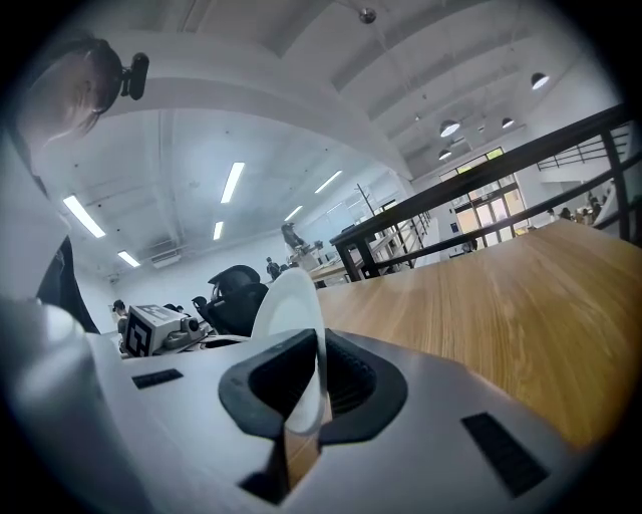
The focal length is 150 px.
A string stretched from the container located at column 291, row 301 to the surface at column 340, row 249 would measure 0.778 meters.
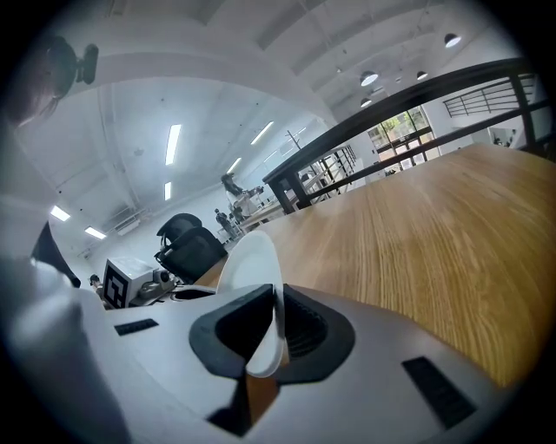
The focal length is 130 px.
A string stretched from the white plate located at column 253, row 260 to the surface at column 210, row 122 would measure 4.642 meters.
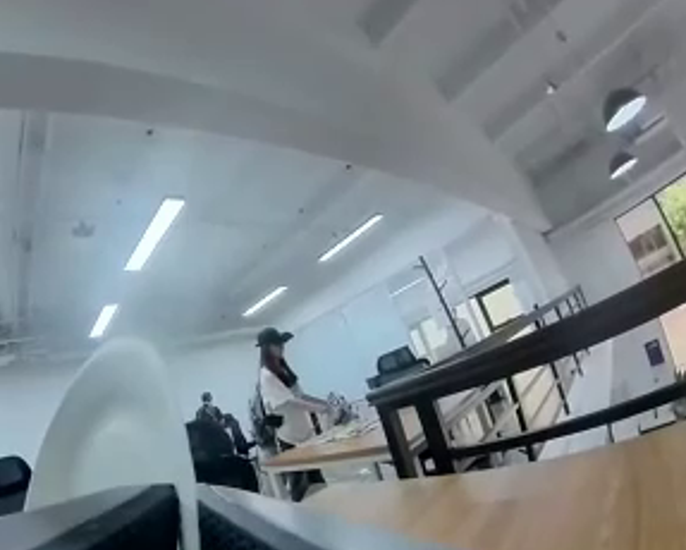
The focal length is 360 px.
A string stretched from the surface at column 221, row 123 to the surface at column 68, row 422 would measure 1.525 meters.
